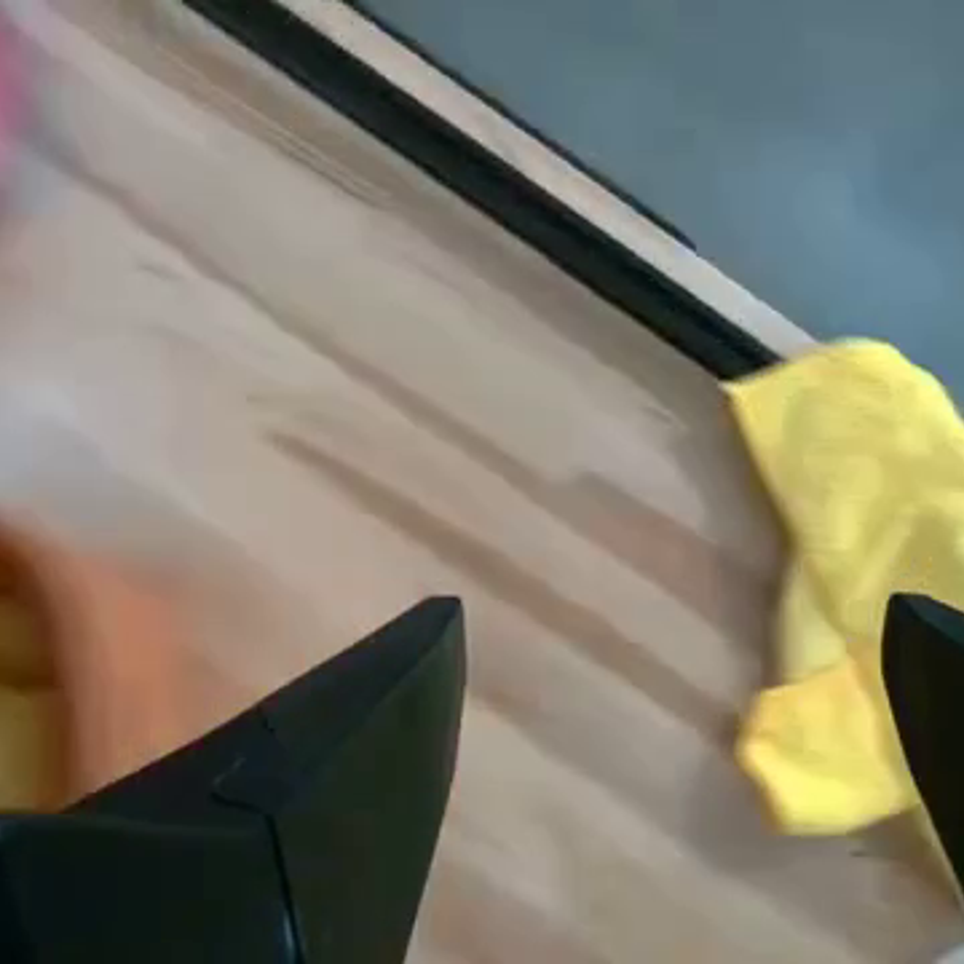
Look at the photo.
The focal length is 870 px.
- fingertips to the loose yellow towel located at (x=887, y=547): 28.7 cm
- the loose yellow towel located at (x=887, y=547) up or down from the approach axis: down
